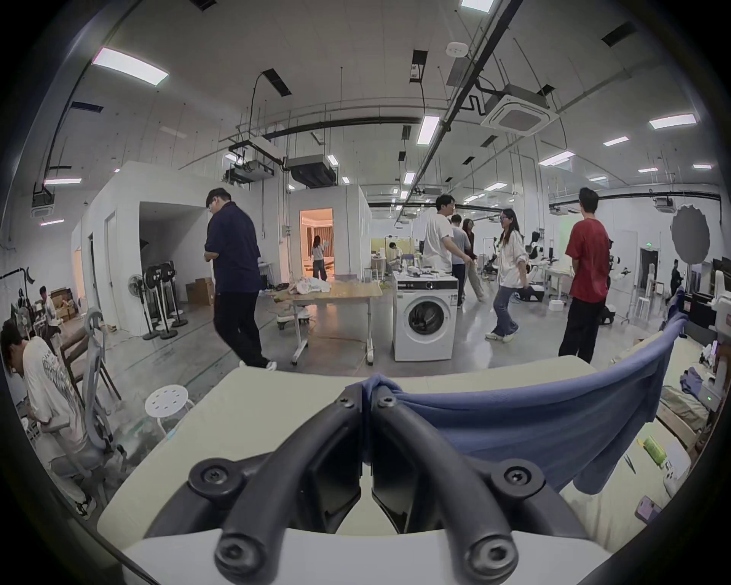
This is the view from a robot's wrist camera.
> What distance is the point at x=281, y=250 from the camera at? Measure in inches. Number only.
246.0
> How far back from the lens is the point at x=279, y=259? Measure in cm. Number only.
614.0
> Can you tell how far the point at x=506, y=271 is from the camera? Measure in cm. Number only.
210.7
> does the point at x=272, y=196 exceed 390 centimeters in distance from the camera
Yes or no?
Yes
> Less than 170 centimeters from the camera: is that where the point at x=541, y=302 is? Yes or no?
No
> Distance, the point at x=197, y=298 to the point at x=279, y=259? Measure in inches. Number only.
105.3
